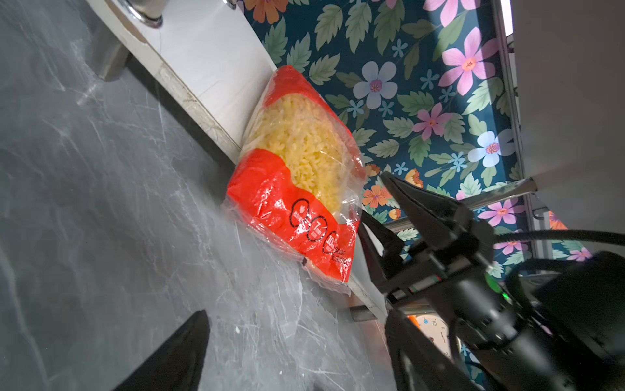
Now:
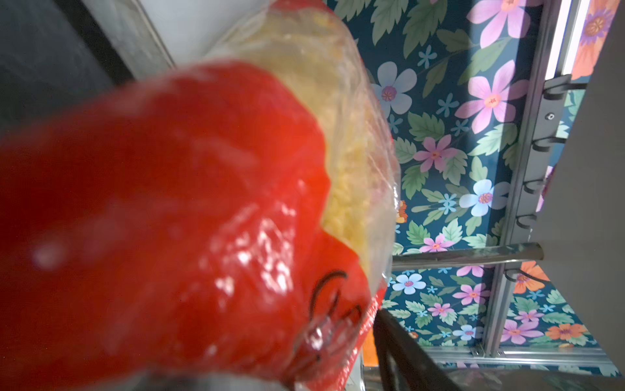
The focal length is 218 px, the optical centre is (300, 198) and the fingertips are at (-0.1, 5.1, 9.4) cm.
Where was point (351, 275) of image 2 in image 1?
[311, 201]
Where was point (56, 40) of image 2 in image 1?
[183, 139]
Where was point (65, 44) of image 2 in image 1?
[186, 139]
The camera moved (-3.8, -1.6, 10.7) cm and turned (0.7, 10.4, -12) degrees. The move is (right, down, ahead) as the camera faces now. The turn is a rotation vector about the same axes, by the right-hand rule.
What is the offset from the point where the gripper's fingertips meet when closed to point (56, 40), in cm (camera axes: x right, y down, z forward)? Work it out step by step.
Same point in image 1: (183, 139)
Lens distortion: small
With the camera's turn undone = (183, 139) rotated by (-0.7, -10.4, 12) degrees = (144, 105)
Disparity in x = 144 − 56 = 88 px
Pixels from centre = 144 − 300 = -156 px
Depth = (focal length × move right − pixels from centre × move ahead) / disparity = (218 × (-3.8) − (-156) × 10.7) / 88 = (-828.4 − (-1669.2)) / 88 = 840.8 / 88 = 9.6 cm
Right of the camera ≈ -10.7 cm
Down from the camera ≈ -6.5 cm
From the fingertips = (right, down, depth) − fingertips = (-10.7, -6.5, 9.6) − (-0.1, 5.1, 9.4) = (-10.6, -11.6, 0.2) cm
Between the fingers? no
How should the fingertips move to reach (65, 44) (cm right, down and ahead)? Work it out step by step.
Same point in image 1: (186, 139)
Lens distortion: small
With the camera's turn undone = (186, 139) rotated by (-0.7, -10.4, 12) degrees = (148, 106)
Disparity in x = 148 − 65 = 83 px
Pixels from centre = 148 − 300 = -152 px
Depth = (focal length × move right − pixels from centre × move ahead) / disparity = (218 × (-3.8) − (-152) × 10.7) / 83 = (-828.4 − (-1626.4)) / 83 = 798 / 83 = 9.6 cm
Right of the camera ≈ -10.3 cm
Down from the camera ≈ -6.4 cm
From the fingertips = (right, down, depth) − fingertips = (-10.3, -6.4, 9.6) − (-0.1, 5.1, 9.4) = (-10.2, -11.5, 0.2) cm
Between the fingers? no
